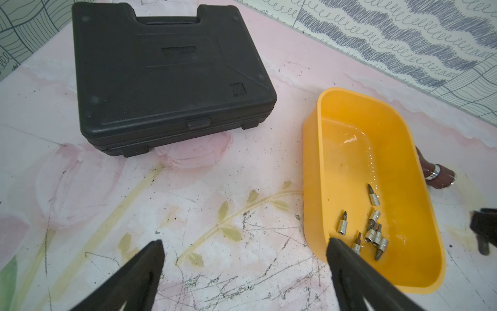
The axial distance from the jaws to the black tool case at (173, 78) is 16 cm.
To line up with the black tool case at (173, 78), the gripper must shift left.
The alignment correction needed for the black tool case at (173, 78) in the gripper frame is 9 cm to the left and 7 cm up.
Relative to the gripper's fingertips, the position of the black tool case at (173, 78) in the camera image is higher.
